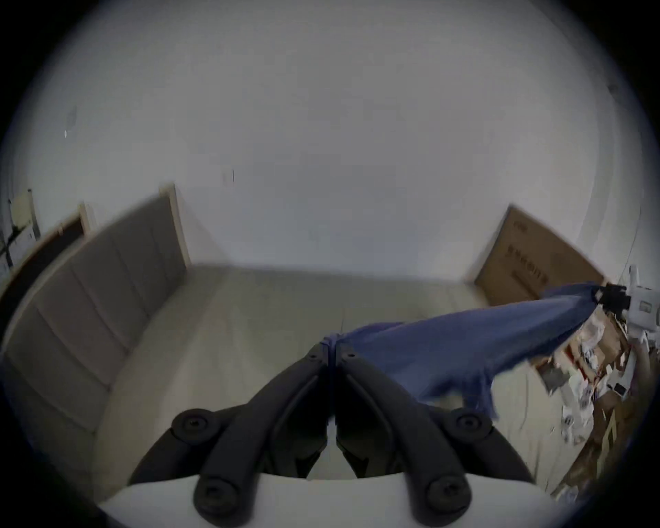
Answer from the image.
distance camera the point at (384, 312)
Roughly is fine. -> 25 in
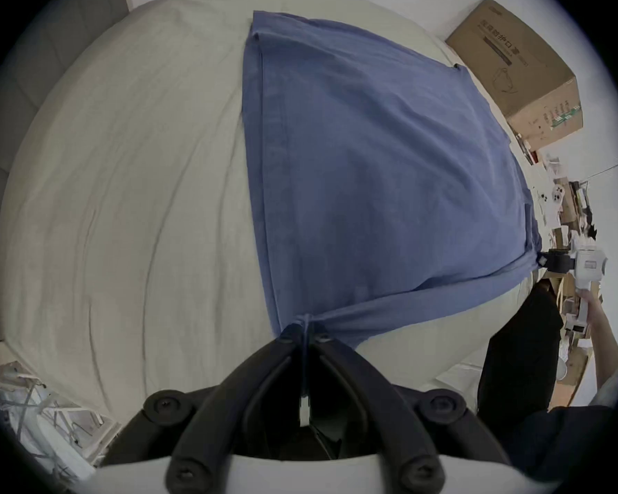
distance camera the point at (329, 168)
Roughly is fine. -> 6 in
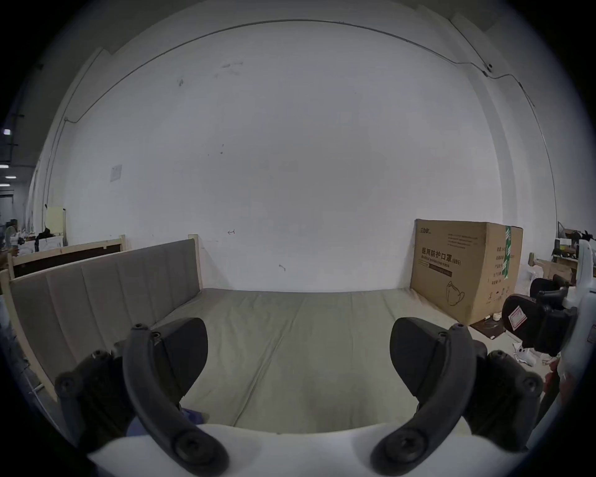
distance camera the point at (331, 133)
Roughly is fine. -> 40 in
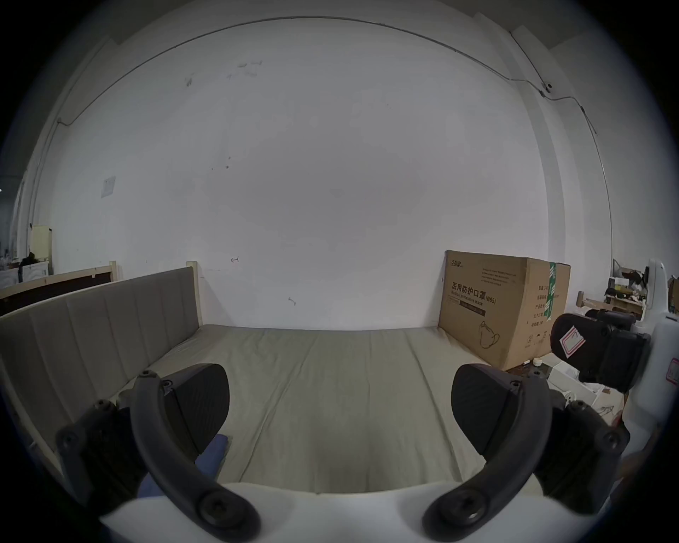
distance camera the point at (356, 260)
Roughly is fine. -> 44 in
